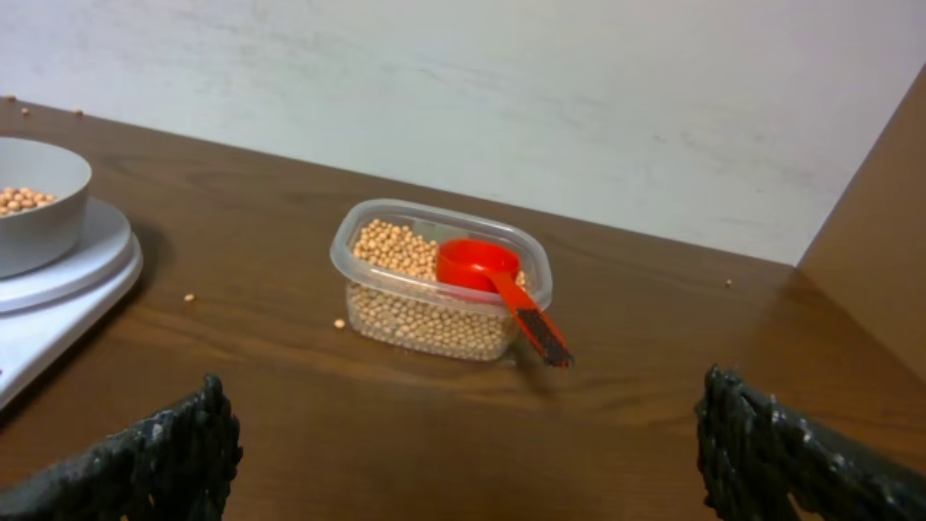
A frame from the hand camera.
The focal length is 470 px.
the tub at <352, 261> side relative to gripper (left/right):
left
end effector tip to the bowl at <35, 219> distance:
29.0 cm
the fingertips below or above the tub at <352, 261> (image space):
below
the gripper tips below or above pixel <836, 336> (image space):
below
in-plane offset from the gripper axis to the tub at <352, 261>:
left: 7.1 cm / down: 5.9 cm
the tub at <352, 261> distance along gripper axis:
20.8 cm
